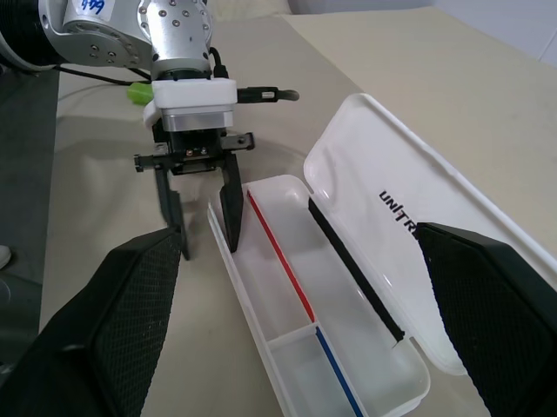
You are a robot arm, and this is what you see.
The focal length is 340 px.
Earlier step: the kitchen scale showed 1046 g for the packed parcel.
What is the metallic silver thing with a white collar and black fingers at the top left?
A robot arm with a gripper
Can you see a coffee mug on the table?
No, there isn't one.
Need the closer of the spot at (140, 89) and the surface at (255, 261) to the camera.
the surface at (255, 261)
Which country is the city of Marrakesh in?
Marrakesh is in Morocco.
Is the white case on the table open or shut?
The white case is open.
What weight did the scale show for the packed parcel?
1046 g
